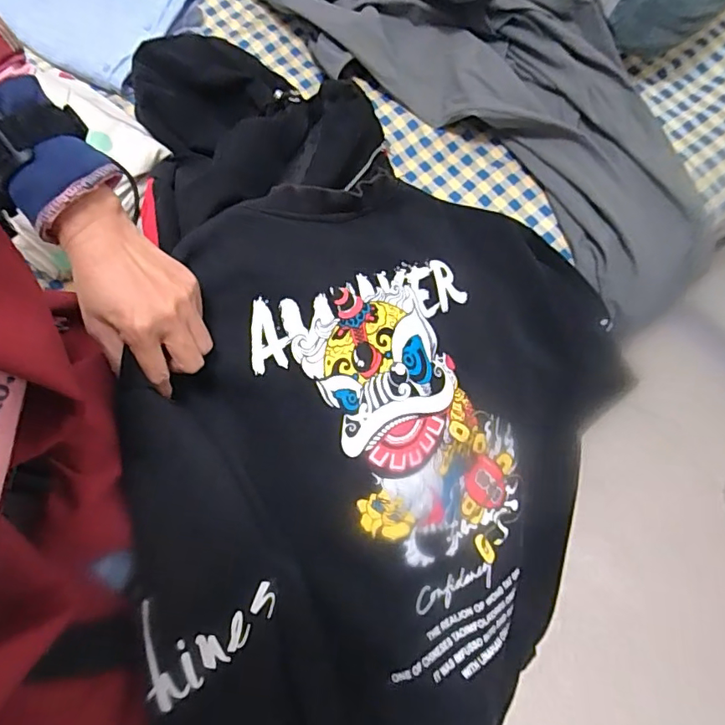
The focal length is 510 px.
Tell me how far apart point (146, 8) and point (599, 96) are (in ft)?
2.038

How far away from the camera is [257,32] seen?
29.33 inches

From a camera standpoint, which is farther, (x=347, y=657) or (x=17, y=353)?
(x=347, y=657)

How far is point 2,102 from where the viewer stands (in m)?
0.298

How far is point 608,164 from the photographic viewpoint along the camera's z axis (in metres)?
0.664

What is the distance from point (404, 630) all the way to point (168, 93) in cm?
63.4

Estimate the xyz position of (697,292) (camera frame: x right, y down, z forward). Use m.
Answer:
(0.670, -0.142, 1.109)

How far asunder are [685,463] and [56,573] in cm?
120.6

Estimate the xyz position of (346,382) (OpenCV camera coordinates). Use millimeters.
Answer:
(-16, 17, 442)

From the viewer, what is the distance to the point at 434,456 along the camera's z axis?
48.1cm

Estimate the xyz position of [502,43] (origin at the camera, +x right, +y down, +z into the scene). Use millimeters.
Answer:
(193, -451, 745)

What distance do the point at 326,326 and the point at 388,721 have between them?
1.081ft

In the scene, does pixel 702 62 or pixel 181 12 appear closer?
pixel 181 12

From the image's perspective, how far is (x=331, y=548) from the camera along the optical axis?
0.426 m

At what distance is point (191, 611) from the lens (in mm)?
350

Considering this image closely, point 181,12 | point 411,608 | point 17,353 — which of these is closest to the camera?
point 17,353

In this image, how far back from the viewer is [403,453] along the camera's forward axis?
18.23 inches

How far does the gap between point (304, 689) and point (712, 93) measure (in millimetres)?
927

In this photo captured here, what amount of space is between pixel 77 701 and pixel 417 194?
53.2cm

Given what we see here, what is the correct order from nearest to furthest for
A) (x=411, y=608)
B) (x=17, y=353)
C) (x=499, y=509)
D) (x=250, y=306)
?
(x=17, y=353) < (x=250, y=306) < (x=411, y=608) < (x=499, y=509)

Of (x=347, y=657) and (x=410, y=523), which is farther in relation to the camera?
(x=410, y=523)

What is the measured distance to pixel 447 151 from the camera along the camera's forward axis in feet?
2.323

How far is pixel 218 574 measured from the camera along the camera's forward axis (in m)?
0.367
